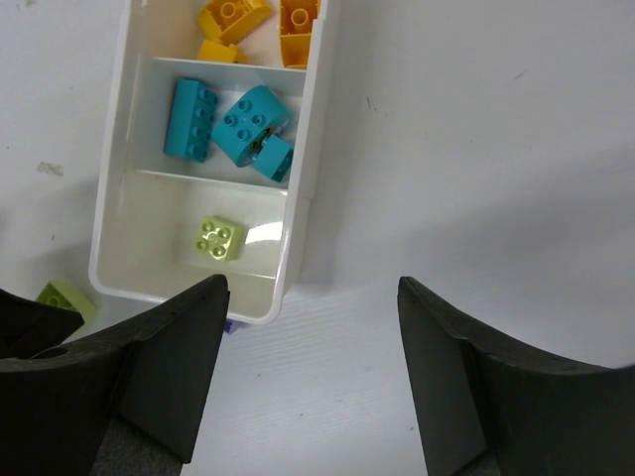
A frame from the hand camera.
The large tray located at 306,149 lies at roughly 25 centimeters from the camera.
The single lime brick located at 219,239 lies at roughly 33 centimeters from the camera.
The point at 424,36 lies at roughly 32 centimeters from the camera.
The point at 51,208 lies at roughly 38 centimeters from the camera.
The point at 475,404 lies at roughly 7 centimeters from the camera.
The point at 333,140 lies at roughly 34 centimeters from the camera.
